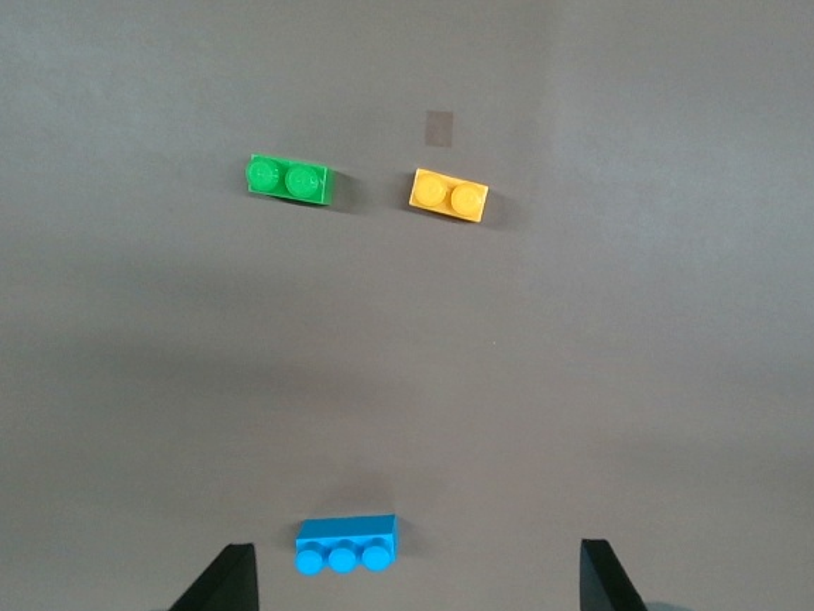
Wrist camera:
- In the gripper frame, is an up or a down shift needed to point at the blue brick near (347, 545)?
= down
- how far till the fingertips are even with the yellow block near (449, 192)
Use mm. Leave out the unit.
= 308
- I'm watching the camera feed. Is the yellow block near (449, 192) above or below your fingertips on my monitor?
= above
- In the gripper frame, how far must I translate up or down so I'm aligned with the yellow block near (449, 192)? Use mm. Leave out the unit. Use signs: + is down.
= -163
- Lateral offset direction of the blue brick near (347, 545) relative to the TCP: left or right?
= left
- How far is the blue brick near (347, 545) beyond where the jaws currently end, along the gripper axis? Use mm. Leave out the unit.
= 345
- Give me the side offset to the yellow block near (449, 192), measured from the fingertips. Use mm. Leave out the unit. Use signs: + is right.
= 4
